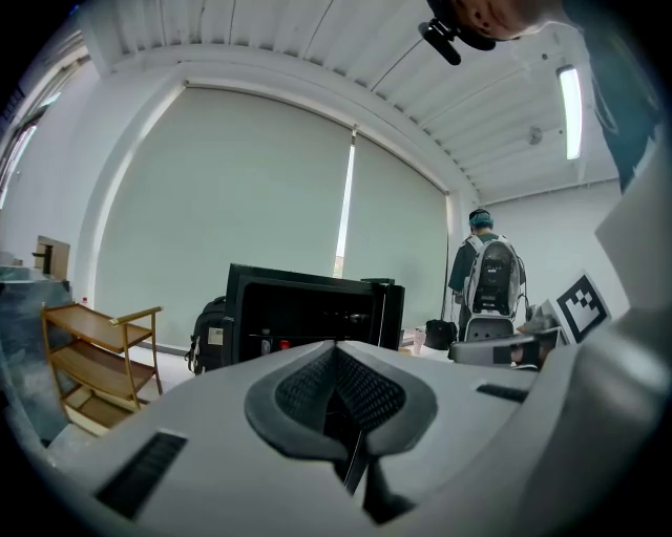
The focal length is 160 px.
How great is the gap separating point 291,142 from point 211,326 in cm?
140.5

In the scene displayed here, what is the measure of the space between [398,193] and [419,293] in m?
1.17

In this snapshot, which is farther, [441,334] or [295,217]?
[441,334]

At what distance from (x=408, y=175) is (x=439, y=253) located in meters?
1.11

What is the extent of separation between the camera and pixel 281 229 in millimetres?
1043

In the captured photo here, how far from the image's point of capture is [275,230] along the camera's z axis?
1023mm

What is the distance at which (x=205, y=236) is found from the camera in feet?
2.65

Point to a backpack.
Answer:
[492,284]

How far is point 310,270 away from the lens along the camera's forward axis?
113.9cm

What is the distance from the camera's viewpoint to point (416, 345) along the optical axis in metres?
1.45

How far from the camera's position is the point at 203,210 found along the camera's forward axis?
0.79 metres

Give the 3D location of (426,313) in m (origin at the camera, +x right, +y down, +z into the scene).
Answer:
(1.149, 0.589, 1.798)

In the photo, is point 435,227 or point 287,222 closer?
point 287,222

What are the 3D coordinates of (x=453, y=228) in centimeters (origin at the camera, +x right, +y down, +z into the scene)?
(179.3, -59.1, 206.6)

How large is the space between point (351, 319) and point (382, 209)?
1.32m

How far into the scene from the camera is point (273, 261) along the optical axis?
3.340 ft

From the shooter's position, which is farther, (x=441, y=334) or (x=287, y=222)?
(x=441, y=334)

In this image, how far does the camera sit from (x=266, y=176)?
3.225 feet
